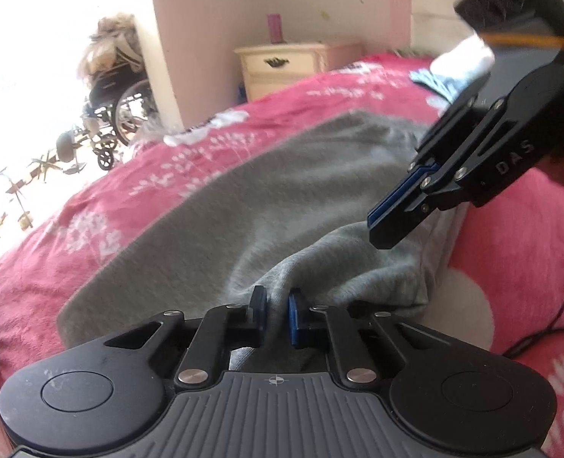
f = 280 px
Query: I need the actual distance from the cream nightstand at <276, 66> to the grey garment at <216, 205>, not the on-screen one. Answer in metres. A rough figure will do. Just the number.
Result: 1.22
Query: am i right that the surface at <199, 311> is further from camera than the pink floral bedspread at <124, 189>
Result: no
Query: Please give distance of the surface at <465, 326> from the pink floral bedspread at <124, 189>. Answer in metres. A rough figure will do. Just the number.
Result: 0.43
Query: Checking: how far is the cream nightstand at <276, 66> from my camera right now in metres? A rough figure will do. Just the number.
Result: 1.22
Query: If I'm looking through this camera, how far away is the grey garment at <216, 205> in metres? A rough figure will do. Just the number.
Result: 0.26
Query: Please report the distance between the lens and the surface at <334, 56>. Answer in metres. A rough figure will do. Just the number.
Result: 1.07
